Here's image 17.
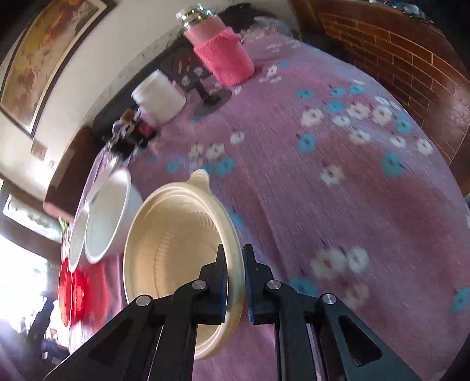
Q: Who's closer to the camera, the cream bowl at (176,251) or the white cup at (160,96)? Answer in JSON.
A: {"answer": "cream bowl"}
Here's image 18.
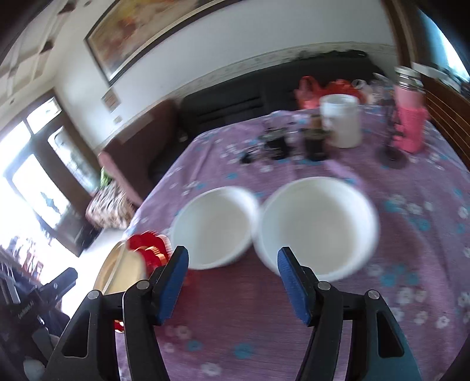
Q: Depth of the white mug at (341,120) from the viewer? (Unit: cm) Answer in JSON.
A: {"answer_cm": 29.0}
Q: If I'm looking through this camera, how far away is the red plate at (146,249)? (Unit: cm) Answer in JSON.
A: {"answer_cm": 31.4}
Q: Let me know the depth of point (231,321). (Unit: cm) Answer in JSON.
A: {"answer_cm": 19.8}
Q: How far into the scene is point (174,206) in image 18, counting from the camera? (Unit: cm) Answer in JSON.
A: {"answer_cm": 41.8}
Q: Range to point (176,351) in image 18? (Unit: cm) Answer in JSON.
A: {"answer_cm": 18.2}
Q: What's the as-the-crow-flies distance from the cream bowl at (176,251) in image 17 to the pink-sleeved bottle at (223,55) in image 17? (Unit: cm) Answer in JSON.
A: {"answer_cm": 30.5}
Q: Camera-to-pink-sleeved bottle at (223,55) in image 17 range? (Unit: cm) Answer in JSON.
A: {"answer_cm": 22.8}
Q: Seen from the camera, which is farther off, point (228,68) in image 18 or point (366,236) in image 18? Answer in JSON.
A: {"answer": "point (228,68) in image 18"}
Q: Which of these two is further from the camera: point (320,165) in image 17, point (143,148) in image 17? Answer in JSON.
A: {"answer": "point (143,148) in image 17"}
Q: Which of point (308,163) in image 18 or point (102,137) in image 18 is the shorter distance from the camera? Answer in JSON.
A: {"answer": "point (308,163) in image 18"}
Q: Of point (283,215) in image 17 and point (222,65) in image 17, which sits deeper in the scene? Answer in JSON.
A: {"answer": "point (222,65) in image 17"}
